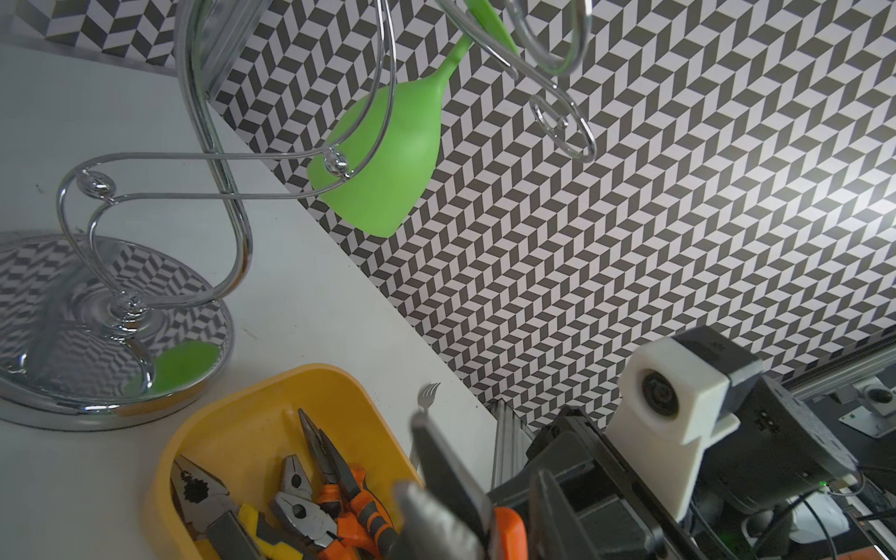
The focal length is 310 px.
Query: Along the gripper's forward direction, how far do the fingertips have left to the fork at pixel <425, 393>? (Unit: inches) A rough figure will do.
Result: ~12 in
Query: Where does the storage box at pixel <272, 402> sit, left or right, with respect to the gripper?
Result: Left
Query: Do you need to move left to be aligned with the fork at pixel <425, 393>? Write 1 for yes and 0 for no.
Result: 1
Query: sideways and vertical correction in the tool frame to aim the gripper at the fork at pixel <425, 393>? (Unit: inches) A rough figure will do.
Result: Left: 3 in, down: 10 in
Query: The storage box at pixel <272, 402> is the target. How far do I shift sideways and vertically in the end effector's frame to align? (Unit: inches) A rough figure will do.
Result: Left: 7 in, down: 5 in
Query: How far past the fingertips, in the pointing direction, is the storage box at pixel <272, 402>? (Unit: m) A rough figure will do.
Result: ~0.16 m
